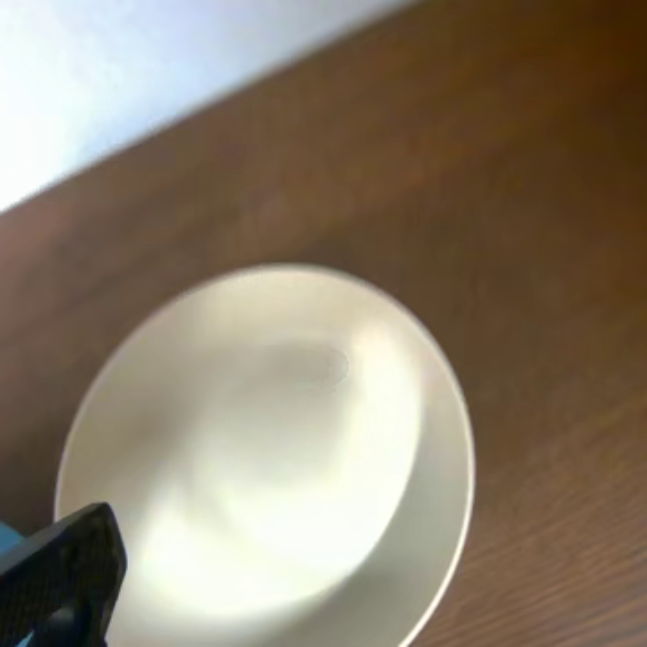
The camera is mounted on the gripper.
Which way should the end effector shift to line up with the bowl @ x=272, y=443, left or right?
left

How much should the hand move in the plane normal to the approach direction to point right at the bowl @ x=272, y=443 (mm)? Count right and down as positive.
[-70, 116]

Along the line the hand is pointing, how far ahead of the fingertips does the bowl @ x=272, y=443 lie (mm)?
183

